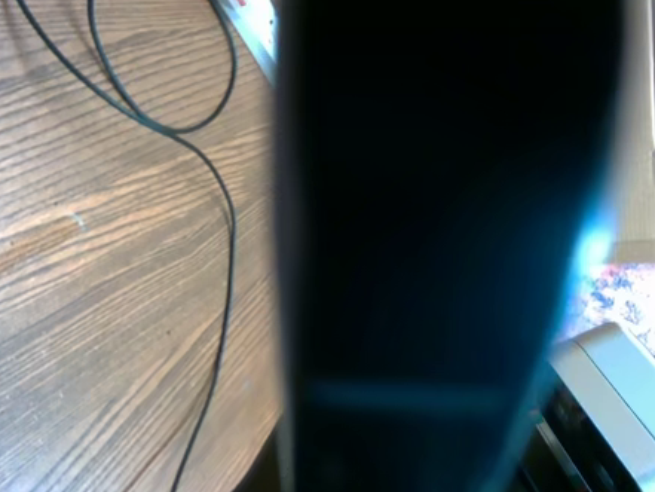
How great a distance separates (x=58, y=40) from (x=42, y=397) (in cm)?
27.7

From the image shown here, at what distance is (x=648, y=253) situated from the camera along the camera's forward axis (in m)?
0.918

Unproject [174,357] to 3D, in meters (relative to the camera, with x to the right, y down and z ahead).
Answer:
(-0.146, 0.107, 0.463)

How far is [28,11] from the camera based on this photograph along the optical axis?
362 millimetres

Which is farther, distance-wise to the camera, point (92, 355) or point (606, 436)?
point (92, 355)

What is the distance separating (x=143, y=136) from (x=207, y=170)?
0.082 metres

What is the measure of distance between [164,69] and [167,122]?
0.172 ft

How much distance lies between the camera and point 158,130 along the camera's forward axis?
459 millimetres

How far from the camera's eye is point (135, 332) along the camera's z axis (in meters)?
0.430

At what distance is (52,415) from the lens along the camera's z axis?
0.365 m

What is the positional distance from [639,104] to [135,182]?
2.755 feet

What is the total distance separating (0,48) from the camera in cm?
34.5

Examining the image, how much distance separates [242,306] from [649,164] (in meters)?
0.775

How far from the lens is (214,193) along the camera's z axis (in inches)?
20.41

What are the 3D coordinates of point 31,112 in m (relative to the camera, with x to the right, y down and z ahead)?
(-0.223, -0.101, 0.361)

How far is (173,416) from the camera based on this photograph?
1.505 feet

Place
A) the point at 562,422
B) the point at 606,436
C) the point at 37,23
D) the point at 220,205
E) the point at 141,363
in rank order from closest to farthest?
the point at 606,436 → the point at 562,422 → the point at 37,23 → the point at 141,363 → the point at 220,205

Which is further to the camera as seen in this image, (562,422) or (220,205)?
(220,205)

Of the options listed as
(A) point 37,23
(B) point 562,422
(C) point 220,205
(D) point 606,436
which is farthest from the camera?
(C) point 220,205

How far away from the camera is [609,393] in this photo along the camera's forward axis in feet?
0.388

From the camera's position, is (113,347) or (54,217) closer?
(54,217)

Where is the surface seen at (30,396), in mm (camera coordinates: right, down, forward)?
(-217, 110, 352)

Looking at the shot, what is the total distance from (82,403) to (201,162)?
25.2 centimetres
